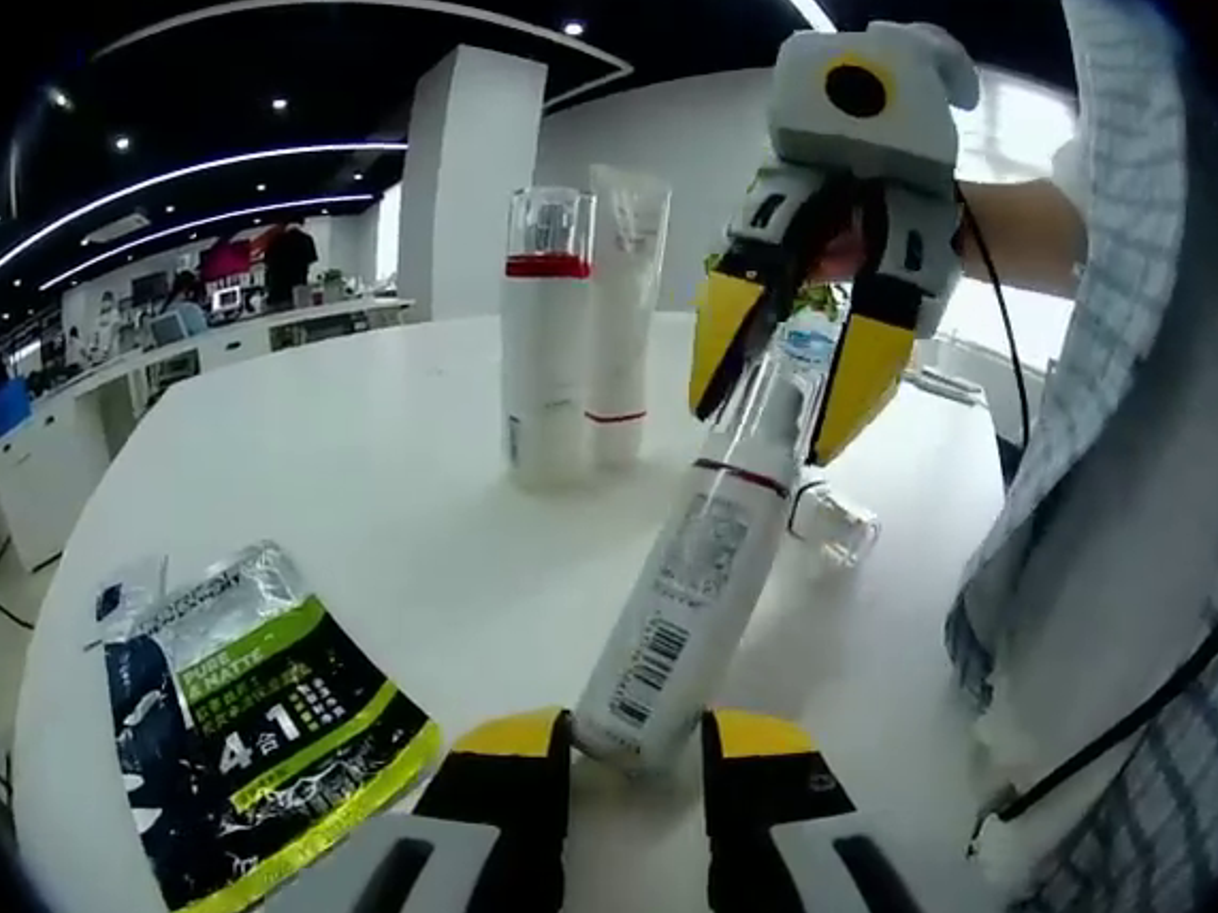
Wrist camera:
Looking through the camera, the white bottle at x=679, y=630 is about 10.8 centimeters away.
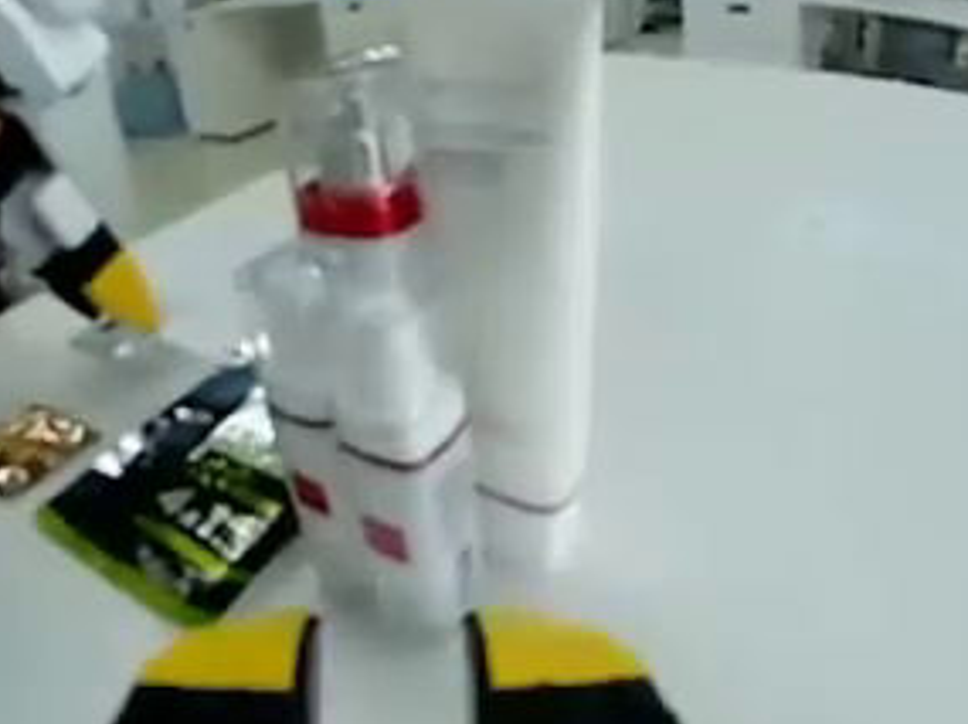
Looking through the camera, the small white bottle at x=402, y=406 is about 17.1 centimeters away.
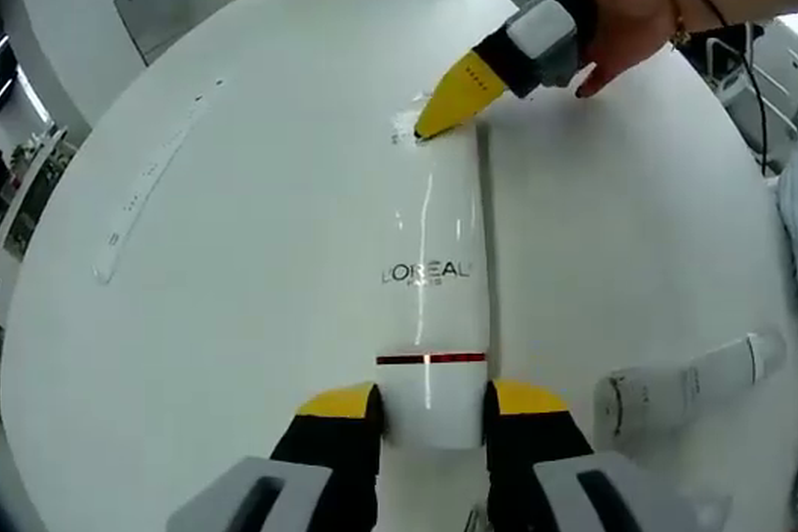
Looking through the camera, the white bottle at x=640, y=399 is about 10.9 centimeters away.
